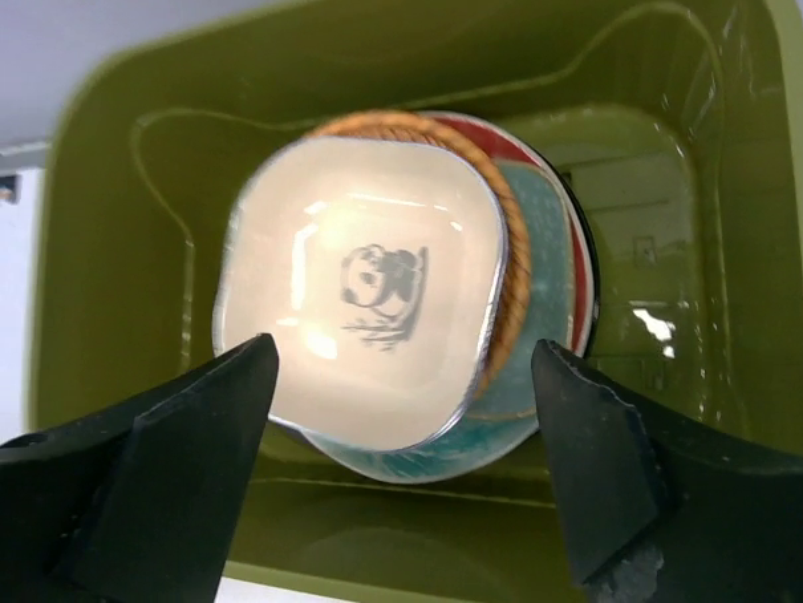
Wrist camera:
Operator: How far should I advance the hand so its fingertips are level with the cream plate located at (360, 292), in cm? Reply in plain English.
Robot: The forward distance from the fingertips along the approach axis to the cream plate located at (360, 292) is 7.9 centimeters.
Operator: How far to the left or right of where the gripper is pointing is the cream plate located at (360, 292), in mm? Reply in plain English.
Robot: The left/right displacement of the cream plate located at (360, 292) relative to the tool tip is 26 millimeters left.
